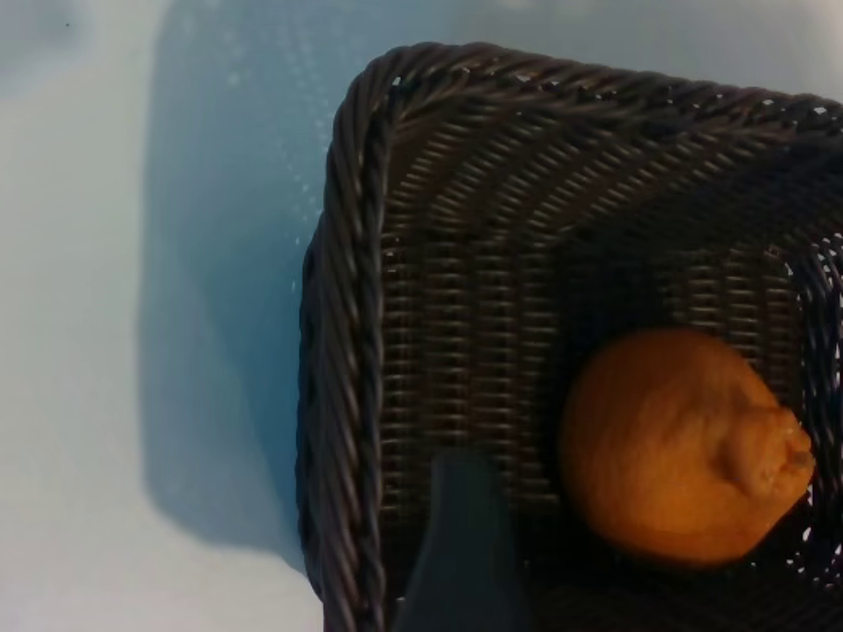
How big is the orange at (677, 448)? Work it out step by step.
True span ~ 8.0 cm
Edges: (594, 532), (755, 371)
Apparent span = sqrt((755 - 594)**2 + (532 - 371)**2) = 228 px
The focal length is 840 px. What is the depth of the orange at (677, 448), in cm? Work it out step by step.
Depth = focal length * true span / apparent span = 840 * 8.0 / 228 = 29.5 cm
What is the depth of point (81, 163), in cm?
27.5
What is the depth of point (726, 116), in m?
0.258
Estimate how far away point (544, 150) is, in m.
0.265
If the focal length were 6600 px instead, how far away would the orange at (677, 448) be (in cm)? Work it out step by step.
Depth = focal length * true span / apparent span = 6600 * 8.0 / 228 = 231.6 cm
